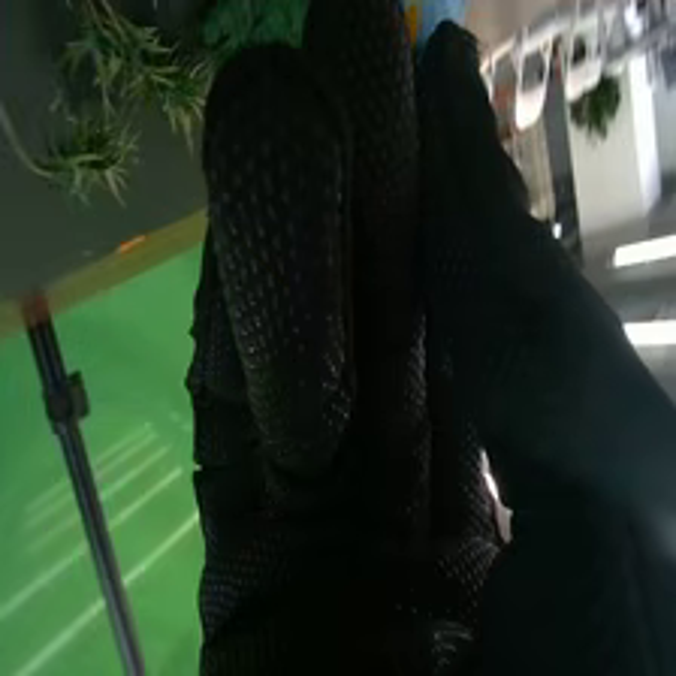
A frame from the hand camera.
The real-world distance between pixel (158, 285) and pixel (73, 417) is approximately 31.9 inches.
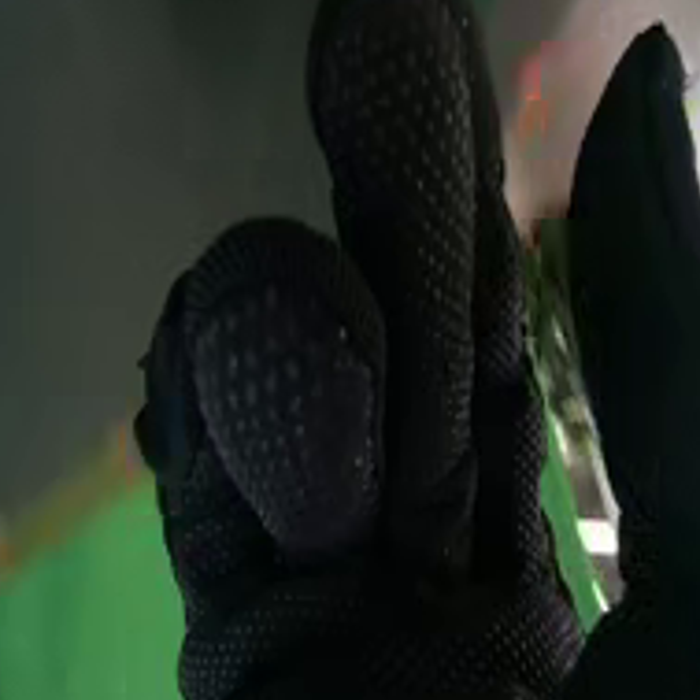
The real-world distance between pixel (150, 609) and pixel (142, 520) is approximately 5.6 inches.
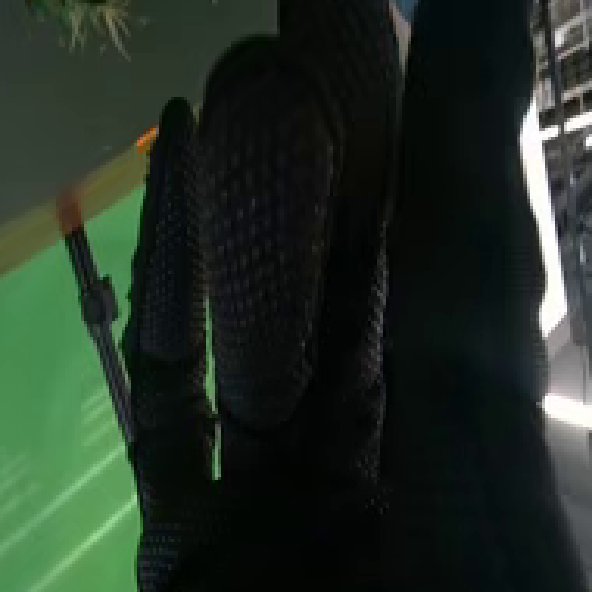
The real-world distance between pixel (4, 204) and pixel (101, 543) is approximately 45.1 inches.
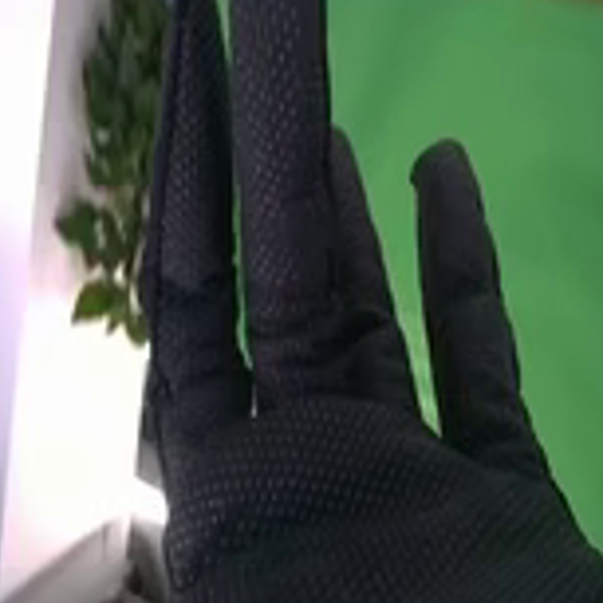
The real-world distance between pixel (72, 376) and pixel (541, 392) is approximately 115.5 inches.
